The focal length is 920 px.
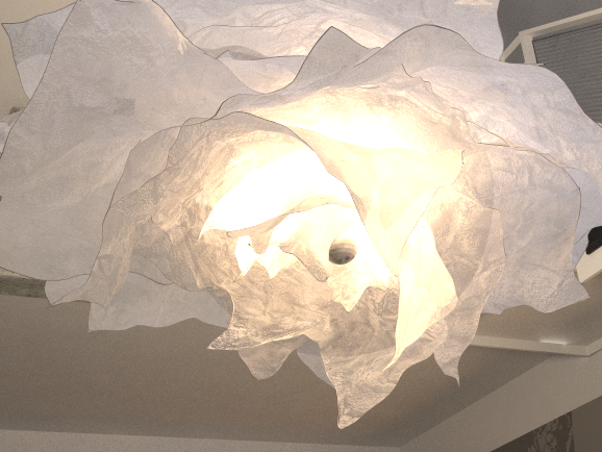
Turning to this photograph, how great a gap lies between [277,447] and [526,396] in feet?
5.77

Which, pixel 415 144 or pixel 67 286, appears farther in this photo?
pixel 67 286

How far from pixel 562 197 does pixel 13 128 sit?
2.85 feet

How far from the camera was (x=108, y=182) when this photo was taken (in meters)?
1.45

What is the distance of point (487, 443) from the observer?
17.7ft

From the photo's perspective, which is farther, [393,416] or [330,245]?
[393,416]

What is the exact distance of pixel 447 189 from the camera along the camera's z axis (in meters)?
1.49

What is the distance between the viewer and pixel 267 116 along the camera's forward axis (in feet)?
4.52

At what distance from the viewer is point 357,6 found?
47.5 inches

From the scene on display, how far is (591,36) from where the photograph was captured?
351 centimetres

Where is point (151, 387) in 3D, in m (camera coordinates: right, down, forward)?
(-0.81, 0.87, 4.96)

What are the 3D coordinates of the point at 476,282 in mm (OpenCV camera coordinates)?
(305, 99, 1592)

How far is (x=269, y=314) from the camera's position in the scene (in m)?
1.52

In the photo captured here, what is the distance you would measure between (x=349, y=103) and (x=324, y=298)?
17.0 inches

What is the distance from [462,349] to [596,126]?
0.51 m

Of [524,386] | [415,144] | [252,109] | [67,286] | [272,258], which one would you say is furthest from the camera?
[524,386]

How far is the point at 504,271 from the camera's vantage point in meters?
1.61

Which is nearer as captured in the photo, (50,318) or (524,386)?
(50,318)

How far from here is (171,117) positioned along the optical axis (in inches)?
47.7

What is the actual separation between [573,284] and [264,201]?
546 mm

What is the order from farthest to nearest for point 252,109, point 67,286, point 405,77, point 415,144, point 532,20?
1. point 532,20
2. point 67,286
3. point 415,144
4. point 252,109
5. point 405,77

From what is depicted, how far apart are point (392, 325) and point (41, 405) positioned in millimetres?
3901

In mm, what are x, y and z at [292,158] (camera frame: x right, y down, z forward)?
(-13, -96, 1333)
